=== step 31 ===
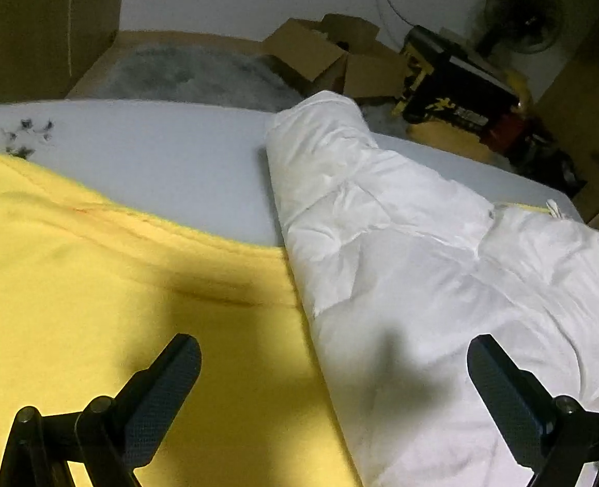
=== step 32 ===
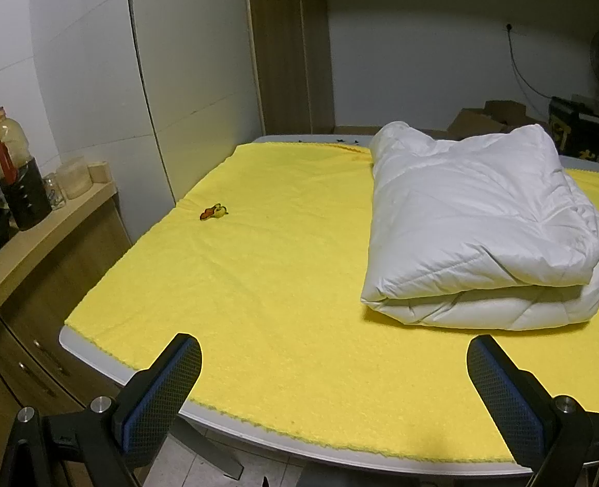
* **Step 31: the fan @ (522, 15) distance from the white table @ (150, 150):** 67.8 in
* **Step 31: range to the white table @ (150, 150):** 12.3 in
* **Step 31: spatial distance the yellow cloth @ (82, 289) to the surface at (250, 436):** 6.4 in
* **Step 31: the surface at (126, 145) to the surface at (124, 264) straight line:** 6.2 in
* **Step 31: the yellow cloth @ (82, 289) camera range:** 8.0 in
